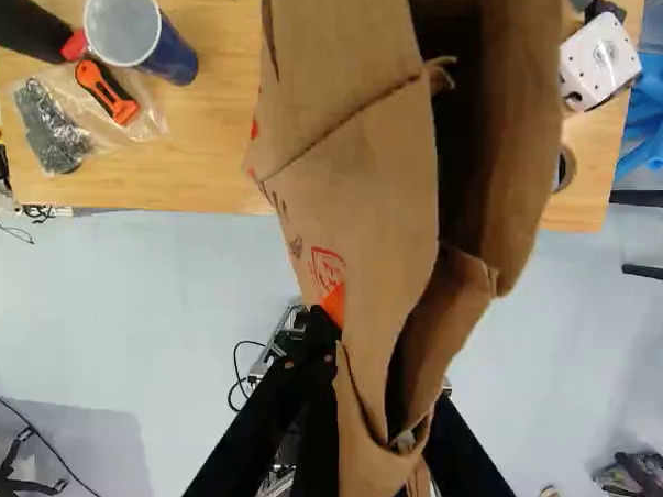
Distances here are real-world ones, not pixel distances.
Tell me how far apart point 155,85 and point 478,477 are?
1.989 feet

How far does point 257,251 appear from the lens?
1.237 metres

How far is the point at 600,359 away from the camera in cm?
123.4

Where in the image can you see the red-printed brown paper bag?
(365, 176)

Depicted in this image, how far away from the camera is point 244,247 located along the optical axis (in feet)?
4.065

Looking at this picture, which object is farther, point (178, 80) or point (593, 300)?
point (593, 300)

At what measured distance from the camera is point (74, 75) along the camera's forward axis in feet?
1.500

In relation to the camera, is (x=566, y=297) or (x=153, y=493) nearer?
(x=566, y=297)

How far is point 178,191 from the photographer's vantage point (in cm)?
48.7

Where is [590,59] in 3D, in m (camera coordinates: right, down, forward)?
(0.365, -0.267, 0.343)

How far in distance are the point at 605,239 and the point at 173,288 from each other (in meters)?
2.035

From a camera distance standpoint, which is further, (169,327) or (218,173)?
(169,327)

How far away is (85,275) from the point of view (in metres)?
1.333

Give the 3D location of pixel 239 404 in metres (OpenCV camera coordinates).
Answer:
(-0.486, 0.822, 1.402)

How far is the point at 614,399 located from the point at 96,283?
2743 mm

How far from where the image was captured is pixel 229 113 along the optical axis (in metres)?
0.452

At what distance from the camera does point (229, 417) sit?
1435mm

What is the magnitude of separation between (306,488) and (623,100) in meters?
0.666
